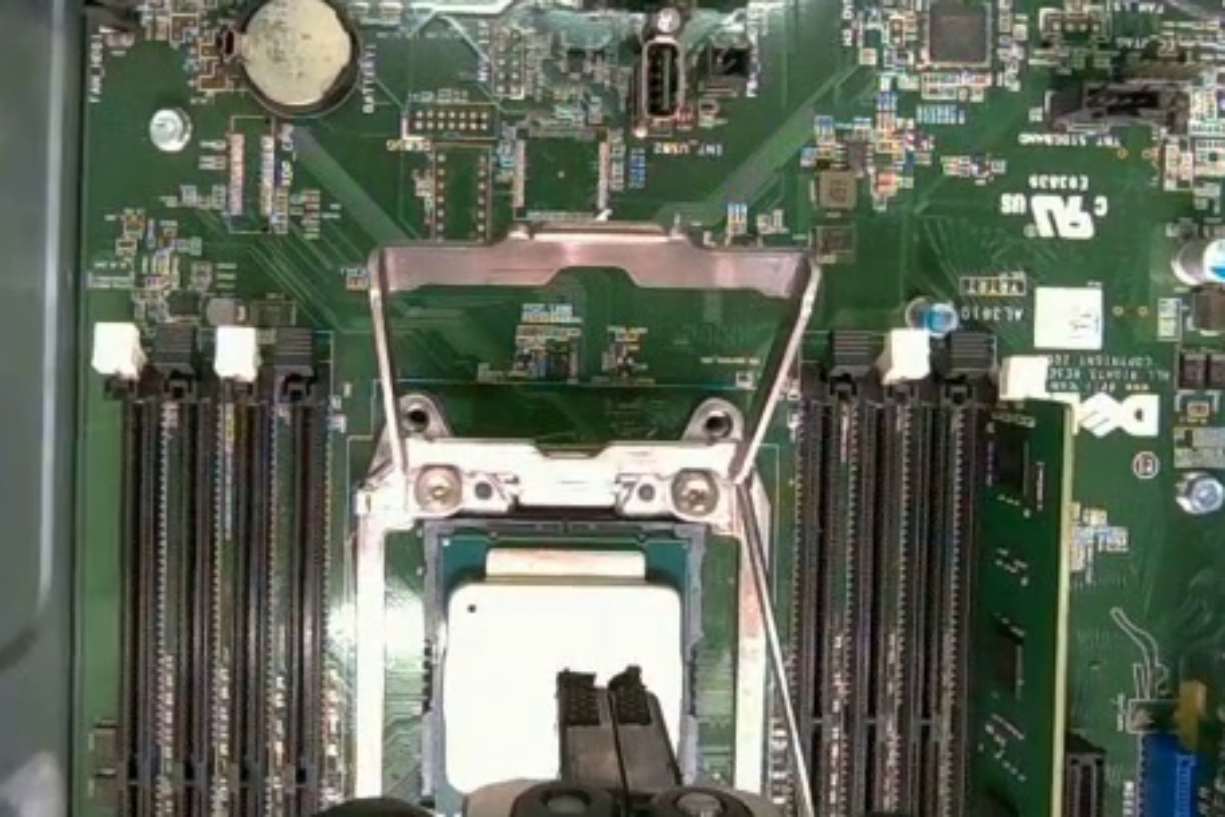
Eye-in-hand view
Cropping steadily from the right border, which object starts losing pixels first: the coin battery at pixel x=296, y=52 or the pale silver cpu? The pale silver cpu
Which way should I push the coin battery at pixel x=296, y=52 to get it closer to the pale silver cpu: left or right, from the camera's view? Right
